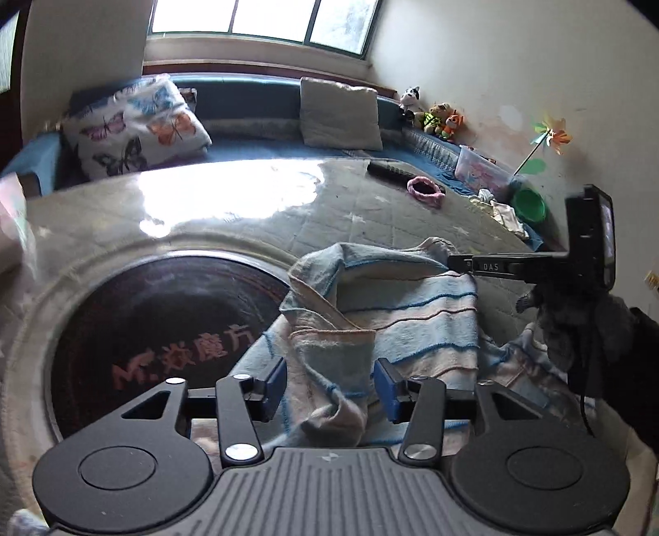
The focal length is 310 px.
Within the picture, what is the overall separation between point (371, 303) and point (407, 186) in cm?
35.8

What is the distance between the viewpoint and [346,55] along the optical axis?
233.6 centimetres

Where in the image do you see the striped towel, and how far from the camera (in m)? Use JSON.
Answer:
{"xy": [412, 317], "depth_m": 0.261}

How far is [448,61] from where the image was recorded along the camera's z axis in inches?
71.52

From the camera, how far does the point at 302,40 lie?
6.751 ft

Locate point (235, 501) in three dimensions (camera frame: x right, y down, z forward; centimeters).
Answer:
(-1.8, 3.8, 4.4)

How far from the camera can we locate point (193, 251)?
279 mm

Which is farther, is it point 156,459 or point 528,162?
point 528,162

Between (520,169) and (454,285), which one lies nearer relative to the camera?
(454,285)

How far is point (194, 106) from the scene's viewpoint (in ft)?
4.232

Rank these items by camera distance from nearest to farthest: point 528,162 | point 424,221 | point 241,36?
1. point 424,221
2. point 528,162
3. point 241,36

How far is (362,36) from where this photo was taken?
90.01 inches

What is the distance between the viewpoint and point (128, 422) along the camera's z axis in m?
0.061

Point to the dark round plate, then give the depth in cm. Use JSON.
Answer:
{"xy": [164, 330], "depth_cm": 20.8}

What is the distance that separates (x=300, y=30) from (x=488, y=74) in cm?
164.4

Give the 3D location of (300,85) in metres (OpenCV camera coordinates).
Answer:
(-0.199, -1.272, 1.595)

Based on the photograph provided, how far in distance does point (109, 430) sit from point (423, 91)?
2790 millimetres

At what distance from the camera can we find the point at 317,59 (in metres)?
2.156

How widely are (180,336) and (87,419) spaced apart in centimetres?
9.7
